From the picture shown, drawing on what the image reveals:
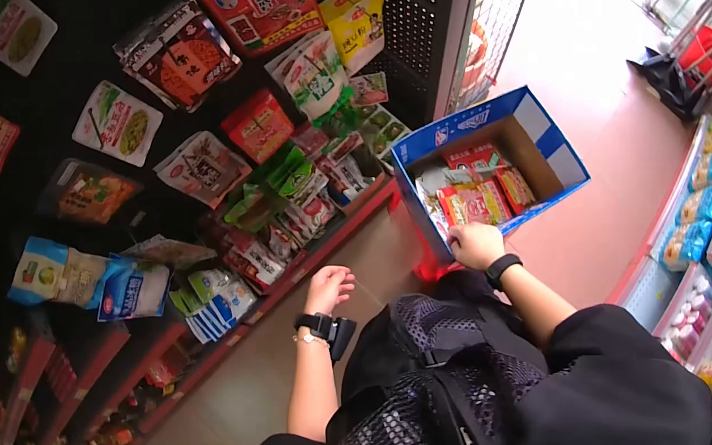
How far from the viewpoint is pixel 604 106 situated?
1354 millimetres

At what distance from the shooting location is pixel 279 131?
72.1cm

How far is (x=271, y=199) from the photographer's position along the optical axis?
102.6 centimetres

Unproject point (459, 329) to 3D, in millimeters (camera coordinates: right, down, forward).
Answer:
(128, 140, 419)

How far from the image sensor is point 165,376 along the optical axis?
1.17 metres

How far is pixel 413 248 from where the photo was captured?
1.27 meters

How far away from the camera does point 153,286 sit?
2.484 ft

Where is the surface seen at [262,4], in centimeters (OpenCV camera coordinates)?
(-15.8, -33.5, 45.8)

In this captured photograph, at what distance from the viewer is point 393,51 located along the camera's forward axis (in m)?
0.94

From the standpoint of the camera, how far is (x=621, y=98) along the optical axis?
1276mm

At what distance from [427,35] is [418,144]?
0.32 m

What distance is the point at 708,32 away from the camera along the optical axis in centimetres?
88.0

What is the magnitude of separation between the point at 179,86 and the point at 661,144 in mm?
2157

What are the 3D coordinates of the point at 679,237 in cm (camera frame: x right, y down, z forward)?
(119.3, 10.2, 88.6)

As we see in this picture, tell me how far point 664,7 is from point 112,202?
2.83 m

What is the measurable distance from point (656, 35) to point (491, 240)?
6.565 feet
